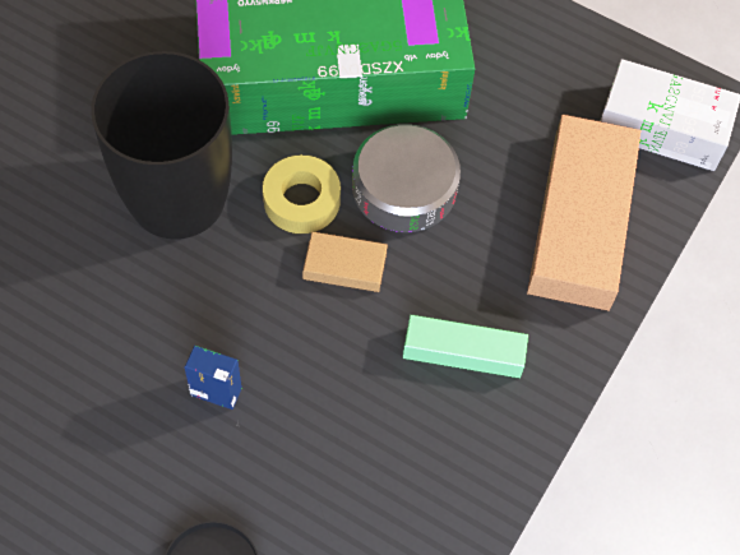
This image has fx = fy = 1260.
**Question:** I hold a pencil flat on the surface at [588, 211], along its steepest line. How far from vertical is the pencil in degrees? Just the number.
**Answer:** 90

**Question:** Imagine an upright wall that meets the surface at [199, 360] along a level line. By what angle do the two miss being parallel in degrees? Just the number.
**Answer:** 90

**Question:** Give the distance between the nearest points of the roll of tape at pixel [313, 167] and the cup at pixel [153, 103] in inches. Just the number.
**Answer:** 1.0

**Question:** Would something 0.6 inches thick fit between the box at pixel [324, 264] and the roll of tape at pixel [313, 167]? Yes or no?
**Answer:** No

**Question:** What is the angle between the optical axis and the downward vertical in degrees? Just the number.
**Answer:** 28

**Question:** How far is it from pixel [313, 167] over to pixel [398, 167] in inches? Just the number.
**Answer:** 2.7

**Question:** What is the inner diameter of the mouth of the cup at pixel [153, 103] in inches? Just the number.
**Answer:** 3.7

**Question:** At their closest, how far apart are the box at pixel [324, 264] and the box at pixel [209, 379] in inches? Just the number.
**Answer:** 4.0

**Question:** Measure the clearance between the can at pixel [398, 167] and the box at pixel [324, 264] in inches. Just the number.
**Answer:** 0.7

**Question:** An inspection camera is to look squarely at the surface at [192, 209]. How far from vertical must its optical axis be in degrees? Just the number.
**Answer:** 85

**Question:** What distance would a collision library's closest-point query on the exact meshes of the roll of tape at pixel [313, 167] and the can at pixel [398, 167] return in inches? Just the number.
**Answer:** 0.4

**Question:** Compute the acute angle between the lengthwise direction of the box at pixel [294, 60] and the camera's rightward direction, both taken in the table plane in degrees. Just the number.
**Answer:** 6

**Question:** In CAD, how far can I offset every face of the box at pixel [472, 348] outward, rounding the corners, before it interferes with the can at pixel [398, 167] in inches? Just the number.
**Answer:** 3.2

